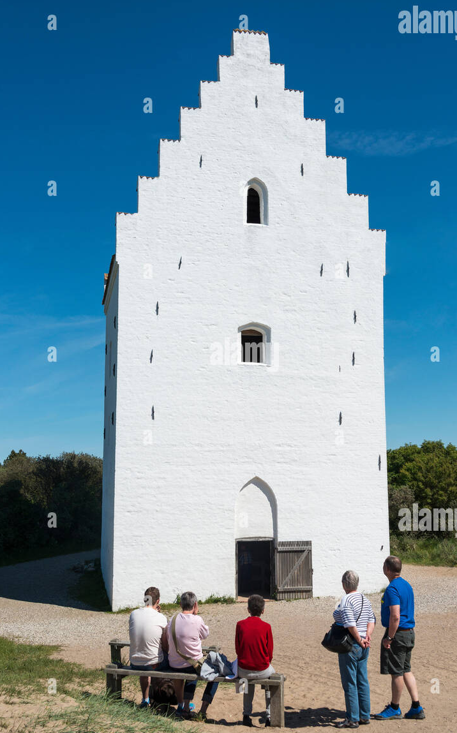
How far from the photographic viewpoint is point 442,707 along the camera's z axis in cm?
748

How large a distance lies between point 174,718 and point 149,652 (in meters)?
0.78

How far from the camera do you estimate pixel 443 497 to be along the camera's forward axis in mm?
29551

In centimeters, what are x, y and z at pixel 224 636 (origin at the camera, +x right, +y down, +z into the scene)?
(-7, 555, 1186)

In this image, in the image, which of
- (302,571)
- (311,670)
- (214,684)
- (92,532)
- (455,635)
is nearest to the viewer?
(214,684)

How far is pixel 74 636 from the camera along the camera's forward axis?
485 inches

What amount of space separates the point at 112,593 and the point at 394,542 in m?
12.6

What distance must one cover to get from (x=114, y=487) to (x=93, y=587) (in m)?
4.79

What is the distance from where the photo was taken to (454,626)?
40.9ft

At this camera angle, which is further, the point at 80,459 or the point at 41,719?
the point at 80,459

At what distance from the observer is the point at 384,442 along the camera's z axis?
54.9 feet

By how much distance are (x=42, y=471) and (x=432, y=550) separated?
22723 millimetres

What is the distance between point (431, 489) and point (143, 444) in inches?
803

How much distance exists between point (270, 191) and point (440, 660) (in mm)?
12605

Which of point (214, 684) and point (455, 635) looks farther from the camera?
point (455, 635)

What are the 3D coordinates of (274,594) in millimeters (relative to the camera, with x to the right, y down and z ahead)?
(1231, 6143, 15593)

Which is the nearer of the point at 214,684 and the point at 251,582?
the point at 214,684

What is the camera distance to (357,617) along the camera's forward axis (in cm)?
654

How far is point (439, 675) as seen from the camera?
356 inches

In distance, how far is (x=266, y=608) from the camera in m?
14.6

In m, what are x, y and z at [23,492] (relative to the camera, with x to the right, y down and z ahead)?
(-11.31, 6.95, 32.46)

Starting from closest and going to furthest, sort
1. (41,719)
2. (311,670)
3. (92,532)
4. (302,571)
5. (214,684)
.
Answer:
(41,719) → (214,684) → (311,670) → (302,571) → (92,532)

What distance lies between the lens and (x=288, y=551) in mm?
15610
